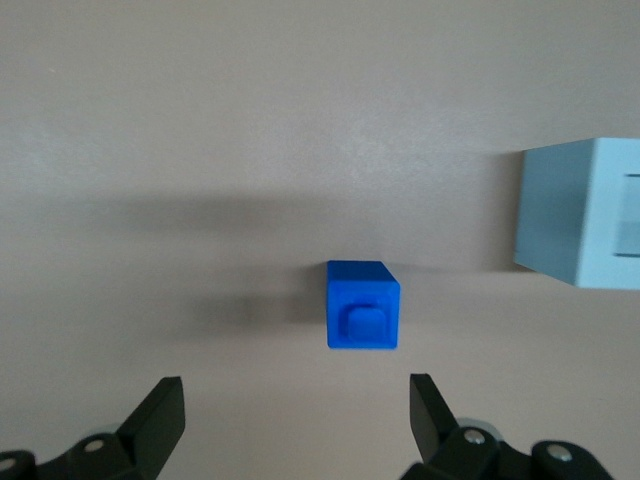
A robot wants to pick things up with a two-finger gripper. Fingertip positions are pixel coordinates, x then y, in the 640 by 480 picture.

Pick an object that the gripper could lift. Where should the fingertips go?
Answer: [[311, 302], [405, 302]]

